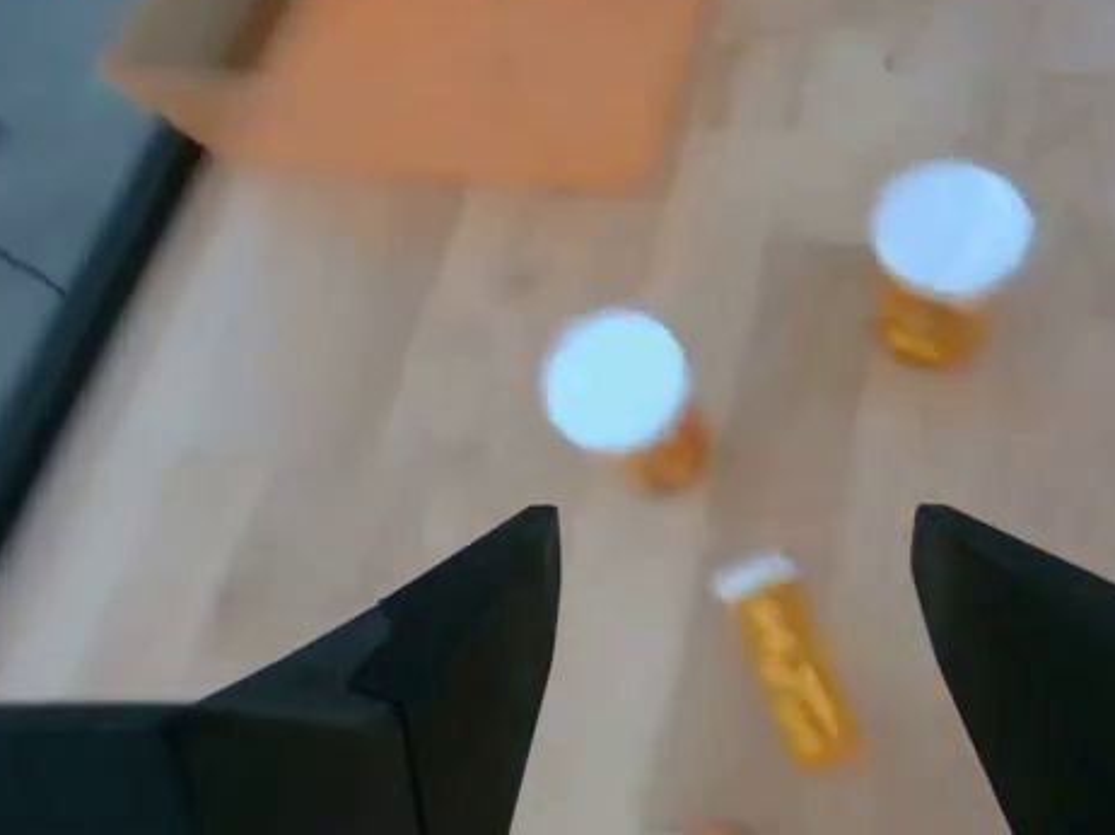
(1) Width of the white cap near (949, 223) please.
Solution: The white cap near (949, 223): about 4.5 centimeters.
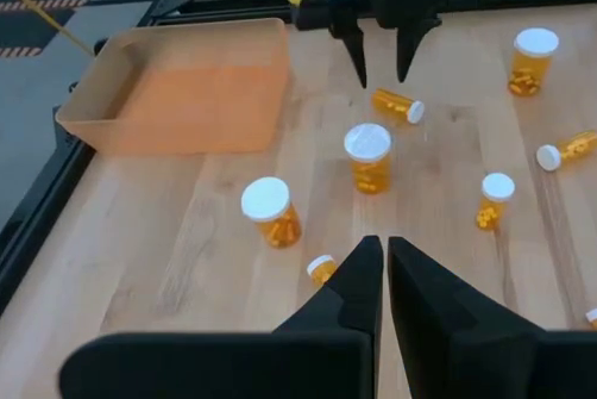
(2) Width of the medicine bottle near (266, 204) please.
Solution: The medicine bottle near (266, 204): about 3.8 centimeters.
